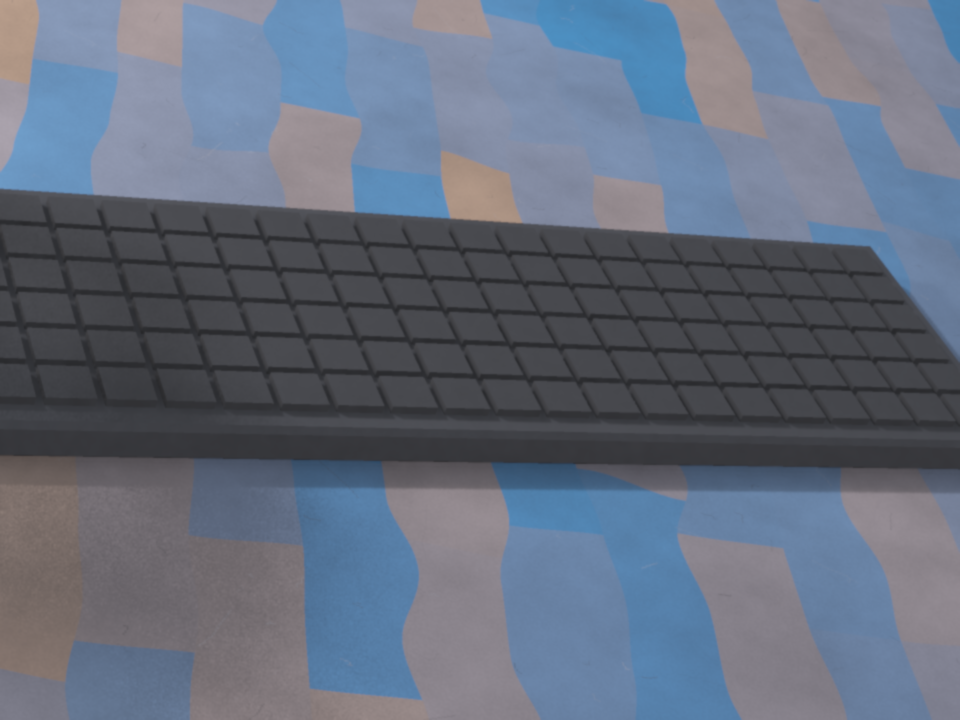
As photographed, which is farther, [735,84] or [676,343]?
[735,84]

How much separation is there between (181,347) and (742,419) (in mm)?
201

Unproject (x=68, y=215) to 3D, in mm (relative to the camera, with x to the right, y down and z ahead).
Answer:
(-141, -49, 733)

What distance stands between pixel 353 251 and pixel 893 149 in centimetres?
34.4

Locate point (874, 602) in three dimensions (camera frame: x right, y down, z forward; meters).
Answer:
(0.132, 0.081, 0.716)

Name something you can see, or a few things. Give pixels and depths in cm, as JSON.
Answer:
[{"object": "keyboard", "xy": [453, 341], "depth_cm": 74.0}]

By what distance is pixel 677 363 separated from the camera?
76.9 cm

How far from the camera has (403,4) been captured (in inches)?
38.58

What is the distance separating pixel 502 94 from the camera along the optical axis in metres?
0.94

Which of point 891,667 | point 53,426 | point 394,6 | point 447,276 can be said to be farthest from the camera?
point 394,6

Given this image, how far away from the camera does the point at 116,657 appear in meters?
0.59

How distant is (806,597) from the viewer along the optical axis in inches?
27.87

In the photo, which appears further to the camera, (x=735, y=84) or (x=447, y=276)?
(x=735, y=84)

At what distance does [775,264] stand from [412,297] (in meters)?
0.17

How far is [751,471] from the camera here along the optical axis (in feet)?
2.49

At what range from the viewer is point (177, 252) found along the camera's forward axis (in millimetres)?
734

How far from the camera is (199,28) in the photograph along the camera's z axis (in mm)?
905

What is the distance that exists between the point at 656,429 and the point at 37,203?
0.23 metres
